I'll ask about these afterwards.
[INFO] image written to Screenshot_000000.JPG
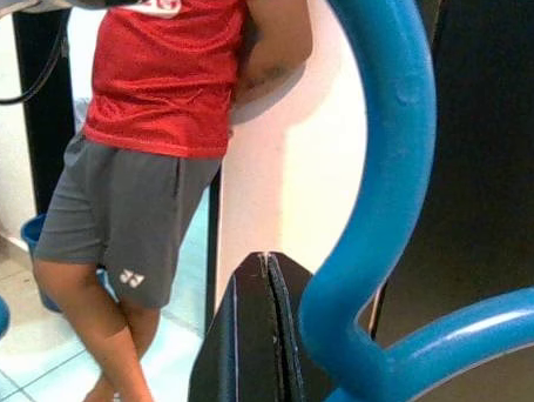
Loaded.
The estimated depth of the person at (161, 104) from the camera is 0.80 meters.
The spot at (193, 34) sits 0.77 meters from the camera.
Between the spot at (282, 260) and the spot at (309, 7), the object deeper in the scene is the spot at (309, 7).
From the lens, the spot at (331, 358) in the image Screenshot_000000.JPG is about 0.06 meters away.
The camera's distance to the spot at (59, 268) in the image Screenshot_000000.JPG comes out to 0.88 meters.
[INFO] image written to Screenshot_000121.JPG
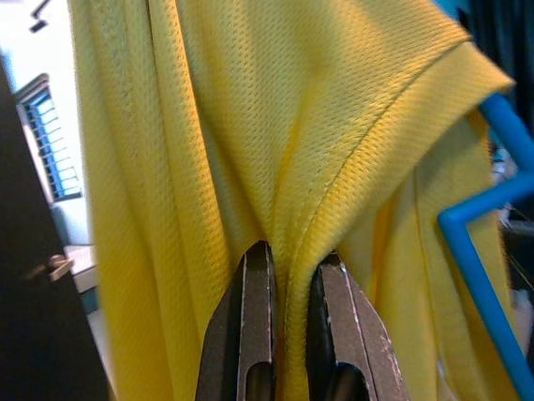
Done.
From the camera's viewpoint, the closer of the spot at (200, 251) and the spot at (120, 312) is the spot at (200, 251).
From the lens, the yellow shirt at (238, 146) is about 0.10 meters away.
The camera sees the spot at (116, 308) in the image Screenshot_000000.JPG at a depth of 0.96 meters.
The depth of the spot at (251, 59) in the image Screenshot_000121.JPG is 0.10 meters.
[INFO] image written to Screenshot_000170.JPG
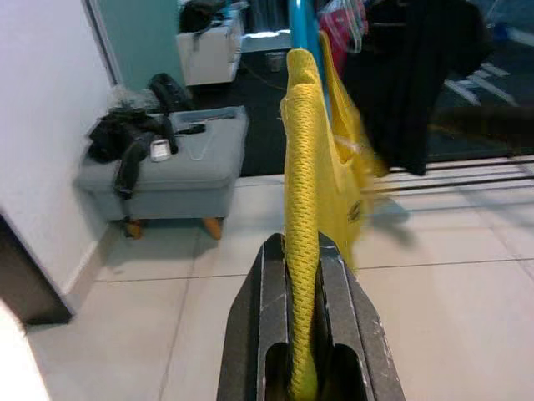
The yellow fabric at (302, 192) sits 0.08 meters from the camera.
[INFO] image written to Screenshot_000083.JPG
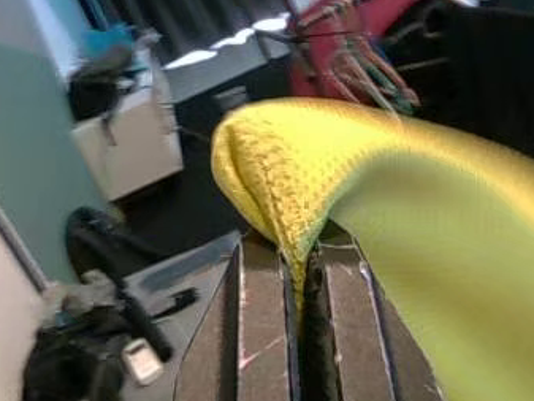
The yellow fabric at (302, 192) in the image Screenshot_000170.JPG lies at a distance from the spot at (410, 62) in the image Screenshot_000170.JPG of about 0.99 meters.
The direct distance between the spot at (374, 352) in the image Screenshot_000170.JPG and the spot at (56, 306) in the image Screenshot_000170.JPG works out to 1.10 meters.
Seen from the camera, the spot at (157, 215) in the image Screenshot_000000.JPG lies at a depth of 0.84 meters.
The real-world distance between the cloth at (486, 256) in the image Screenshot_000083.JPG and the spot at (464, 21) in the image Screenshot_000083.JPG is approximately 1.05 meters.
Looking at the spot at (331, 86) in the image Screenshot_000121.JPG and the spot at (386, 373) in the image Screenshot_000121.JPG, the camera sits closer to the spot at (386, 373) in the image Screenshot_000121.JPG.
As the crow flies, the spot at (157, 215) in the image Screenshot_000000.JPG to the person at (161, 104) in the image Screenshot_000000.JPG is 0.20 meters.
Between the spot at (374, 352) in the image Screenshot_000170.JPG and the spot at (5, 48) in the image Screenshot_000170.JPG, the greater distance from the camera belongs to the spot at (5, 48) in the image Screenshot_000170.JPG.
